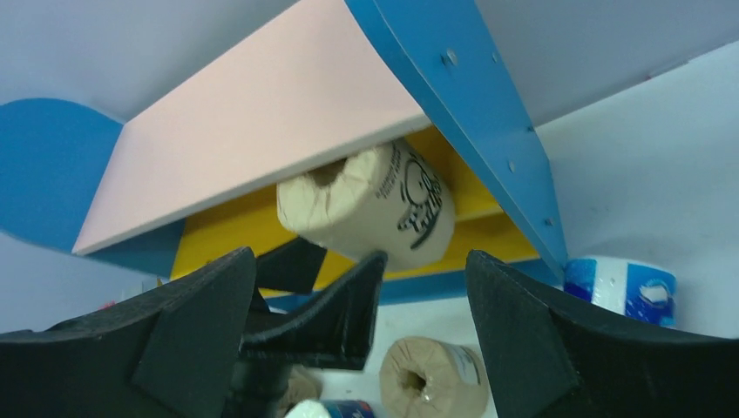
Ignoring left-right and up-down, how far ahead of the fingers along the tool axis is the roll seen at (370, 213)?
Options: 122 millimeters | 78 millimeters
78 millimeters
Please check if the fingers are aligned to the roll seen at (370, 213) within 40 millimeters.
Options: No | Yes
No
